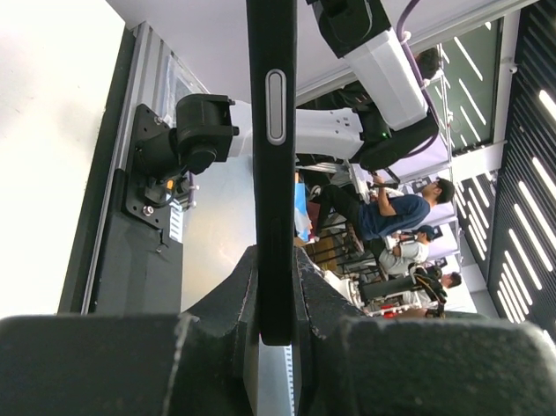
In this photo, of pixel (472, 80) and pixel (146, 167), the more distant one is pixel (472, 80).
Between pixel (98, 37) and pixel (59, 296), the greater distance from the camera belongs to pixel (98, 37).
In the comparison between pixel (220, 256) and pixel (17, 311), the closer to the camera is pixel (17, 311).
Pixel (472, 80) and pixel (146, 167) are 4.874m apart.
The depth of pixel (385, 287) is 1.014m.
